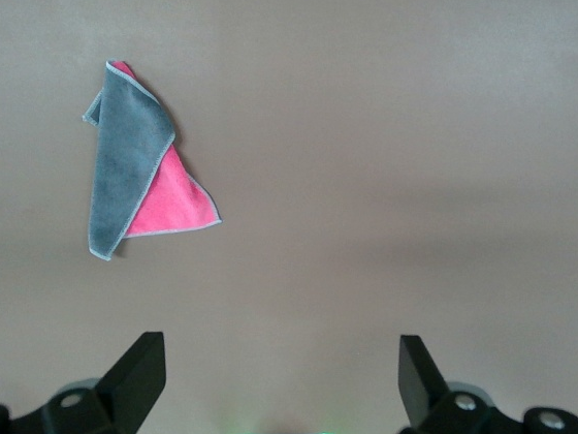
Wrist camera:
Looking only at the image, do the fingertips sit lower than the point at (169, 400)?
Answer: no
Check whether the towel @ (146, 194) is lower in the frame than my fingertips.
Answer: no
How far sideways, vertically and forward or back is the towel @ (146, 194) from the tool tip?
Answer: 8.5 inches left, then 0.7 inches up, then 15.5 inches forward
